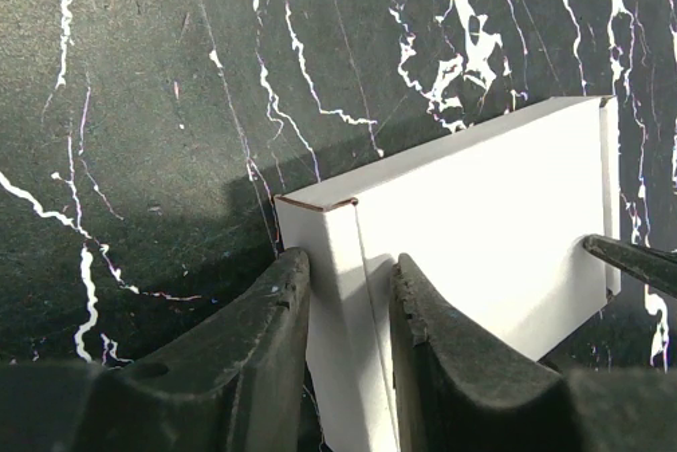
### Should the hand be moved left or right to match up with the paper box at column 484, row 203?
Right

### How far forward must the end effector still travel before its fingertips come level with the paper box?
Approximately 0.024 m

